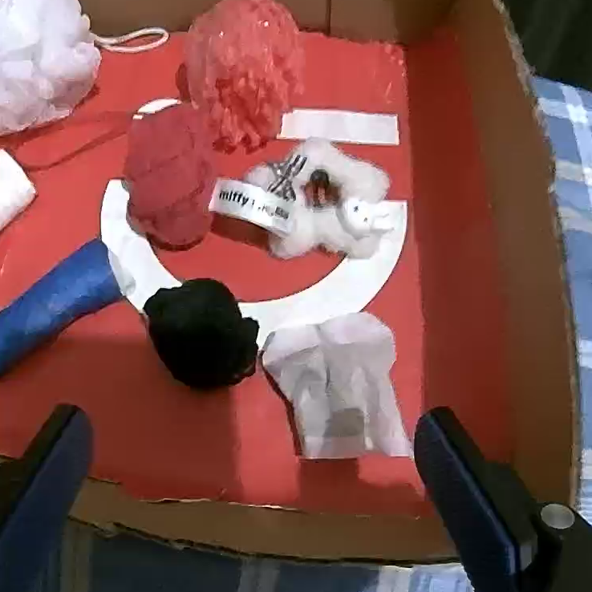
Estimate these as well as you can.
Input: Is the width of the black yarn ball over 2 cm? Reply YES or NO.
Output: YES
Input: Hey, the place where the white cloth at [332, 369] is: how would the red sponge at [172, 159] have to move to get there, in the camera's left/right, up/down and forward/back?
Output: Right: 5.9 cm, then down: 7.8 cm, then back: 2.9 cm
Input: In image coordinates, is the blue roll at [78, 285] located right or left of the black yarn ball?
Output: Left
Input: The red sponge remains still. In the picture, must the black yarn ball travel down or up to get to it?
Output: Up
